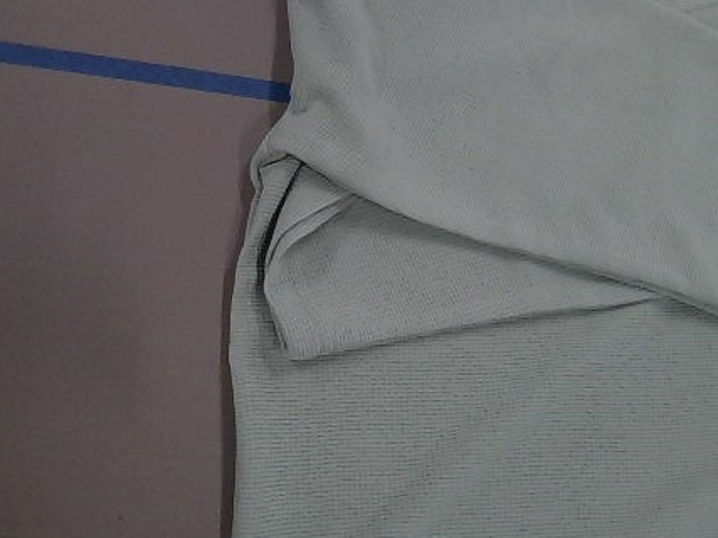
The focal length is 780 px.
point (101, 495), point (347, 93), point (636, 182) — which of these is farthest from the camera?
point (636, 182)

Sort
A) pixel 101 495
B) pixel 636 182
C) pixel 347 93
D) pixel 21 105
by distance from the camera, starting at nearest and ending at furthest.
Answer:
pixel 101 495, pixel 21 105, pixel 347 93, pixel 636 182

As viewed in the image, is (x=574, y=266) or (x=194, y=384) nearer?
(x=194, y=384)

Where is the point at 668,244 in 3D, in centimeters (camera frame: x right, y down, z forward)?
(15.5, -1.2, 39.5)

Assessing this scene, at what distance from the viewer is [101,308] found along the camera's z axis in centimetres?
32.9

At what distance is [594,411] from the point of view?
36.7 cm

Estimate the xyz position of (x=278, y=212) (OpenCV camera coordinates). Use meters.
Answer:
(-0.036, -0.025, 0.352)

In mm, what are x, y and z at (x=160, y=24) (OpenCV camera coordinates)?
(-92, -114, 366)

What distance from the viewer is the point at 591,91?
0.408 metres

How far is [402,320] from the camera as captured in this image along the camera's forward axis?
35.4 centimetres

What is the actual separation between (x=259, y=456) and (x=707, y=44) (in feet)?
1.061

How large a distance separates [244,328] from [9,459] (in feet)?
0.353

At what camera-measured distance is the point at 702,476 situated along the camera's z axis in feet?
1.219

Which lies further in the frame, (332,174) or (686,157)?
(686,157)

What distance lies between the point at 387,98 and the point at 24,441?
0.223m

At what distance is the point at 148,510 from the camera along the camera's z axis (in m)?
0.314

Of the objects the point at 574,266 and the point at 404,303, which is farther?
the point at 574,266

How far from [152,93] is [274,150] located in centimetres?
6.5

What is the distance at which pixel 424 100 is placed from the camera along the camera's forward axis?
15.18 inches

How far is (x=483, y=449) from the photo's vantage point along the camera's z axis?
1.151 feet

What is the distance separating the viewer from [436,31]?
1.305 feet

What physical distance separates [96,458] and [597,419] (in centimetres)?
22.5

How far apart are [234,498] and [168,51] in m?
0.204
